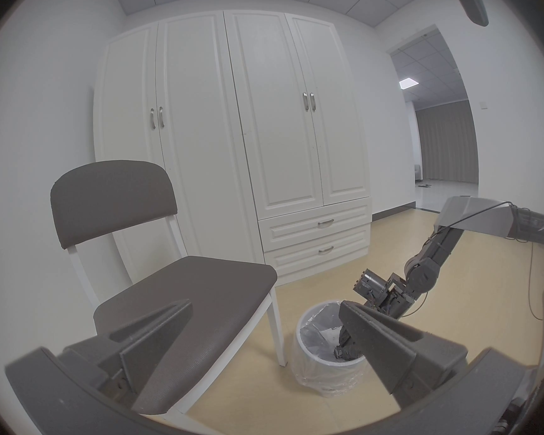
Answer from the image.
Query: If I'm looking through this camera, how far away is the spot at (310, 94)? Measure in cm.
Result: It's about 78.6 centimetres away.
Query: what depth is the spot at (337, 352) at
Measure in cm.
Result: The spot at (337, 352) sits about 32.6 centimetres away.
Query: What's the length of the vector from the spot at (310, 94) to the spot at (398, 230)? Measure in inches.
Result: approx 59.0 inches
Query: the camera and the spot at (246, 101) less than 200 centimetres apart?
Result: yes
